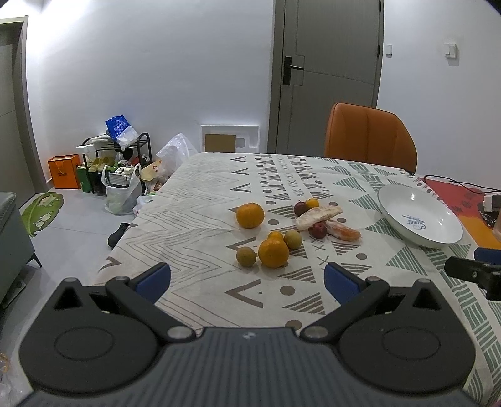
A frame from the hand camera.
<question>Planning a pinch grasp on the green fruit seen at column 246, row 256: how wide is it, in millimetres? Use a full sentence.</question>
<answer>The width across the green fruit seen at column 246, row 256 works out to 26 mm.</answer>
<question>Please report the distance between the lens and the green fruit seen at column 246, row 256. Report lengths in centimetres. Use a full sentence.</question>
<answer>From where the picture was taken, the green fruit seen at column 246, row 256 is about 29.9 cm away.</answer>
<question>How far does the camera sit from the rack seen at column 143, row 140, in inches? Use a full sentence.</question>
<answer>From where the picture was taken, the rack seen at column 143, row 140 is about 71.3 in away.</answer>
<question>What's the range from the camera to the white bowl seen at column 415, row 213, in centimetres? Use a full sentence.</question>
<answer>From the lens, the white bowl seen at column 415, row 213 is about 42.1 cm away.</answer>
